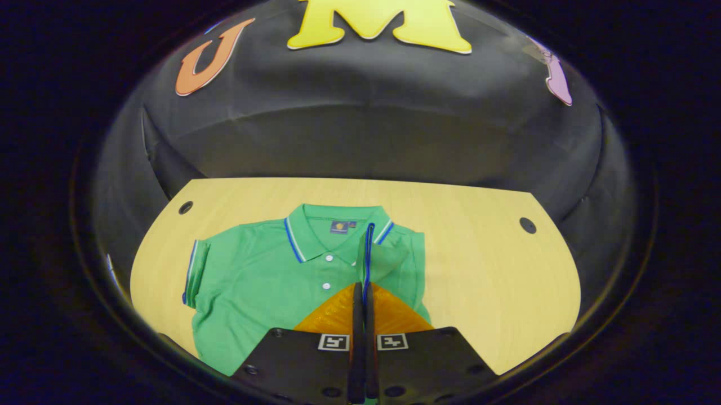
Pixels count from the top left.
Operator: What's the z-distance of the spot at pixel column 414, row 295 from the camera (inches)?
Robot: The camera is 7.7 inches from the spot at pixel column 414, row 295.
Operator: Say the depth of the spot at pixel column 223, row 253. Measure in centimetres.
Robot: Close to 22.4 centimetres.
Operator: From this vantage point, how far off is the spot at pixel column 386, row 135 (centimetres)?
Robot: 32.8 centimetres, roughly.
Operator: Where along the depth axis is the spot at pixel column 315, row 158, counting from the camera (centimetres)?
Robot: 37.3 centimetres.
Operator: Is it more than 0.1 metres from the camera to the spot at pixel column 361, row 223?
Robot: yep
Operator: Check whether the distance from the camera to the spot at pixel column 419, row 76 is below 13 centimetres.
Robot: nope
